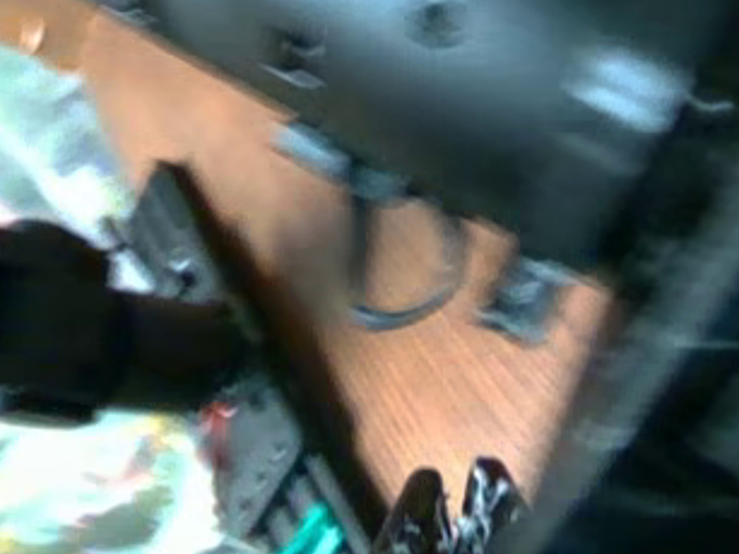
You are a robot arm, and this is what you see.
Along the camera's viewing axis, the spot at <473, 189> is 70 mm out.
Along the camera's viewing axis, the spot at <333, 258> is 429 mm out.
Along the camera's viewing axis, the spot at <15, 285> is 349 mm out.
Along the camera's viewing axis, the spot at <506, 429> is 312 mm out.
Along the camera's viewing axis, the spot at <338, 42> is 67 mm out.
Along the camera's viewing axis, the spot at <403, 258> is 383 mm out.
